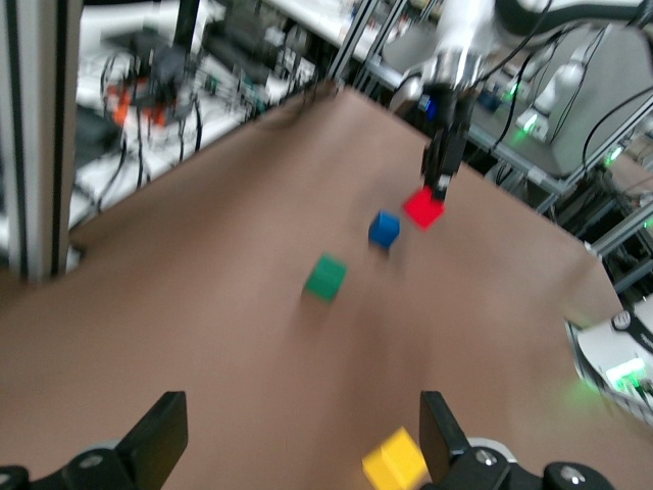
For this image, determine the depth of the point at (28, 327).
42.9 cm.

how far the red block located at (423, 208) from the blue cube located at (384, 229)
19.3 cm.

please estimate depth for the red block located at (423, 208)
62.5 cm.

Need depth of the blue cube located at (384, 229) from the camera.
81.3 cm.

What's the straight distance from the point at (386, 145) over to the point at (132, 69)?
73.2 cm.

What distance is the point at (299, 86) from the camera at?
125.4 cm.

